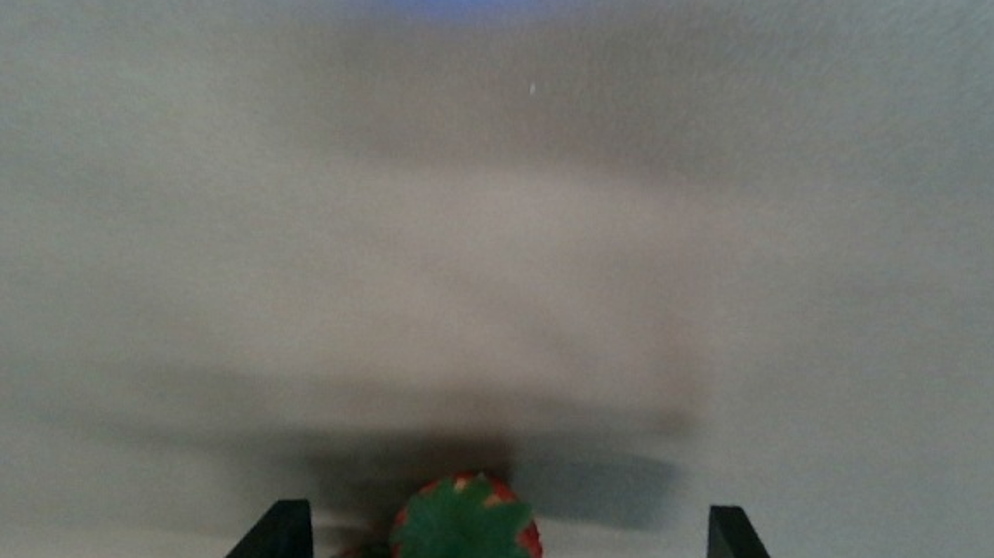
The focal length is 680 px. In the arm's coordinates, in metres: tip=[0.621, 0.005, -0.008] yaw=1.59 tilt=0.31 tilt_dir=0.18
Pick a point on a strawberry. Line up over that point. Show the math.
Strawberry: at (464, 539)
Where the gripper would land: (516, 517)
Gap right in the picture ≈ -0.010 m
Gap up in the picture ≈ 0.019 m (measured parallel to the ground, though from here the point appears below the landing spot)
Picture right, in the arm's axes = (cos(yaw), sin(yaw)) = (cos(1.59), sin(1.59)) = (-0.019, 1.000)
Picture up, in the arm's axes = (-sin(yaw), cos(yaw)) = (-1.000, -0.019)
Move = gap right × picture right + gap up × picture up = -0.010 × (-0.019, 1.000) + 0.019 × (-1.000, -0.019) = (-0.019, -0.010) m
Target = tip + move = (0.621, 0.005) + (-0.019, -0.010) = (0.602, -0.005) m
Distance to move = √((-0.019)² + (-0.010)²) = 0.021 m
Lined up already (within 0.02 m)? 0.021 ≥ 0.02, so no
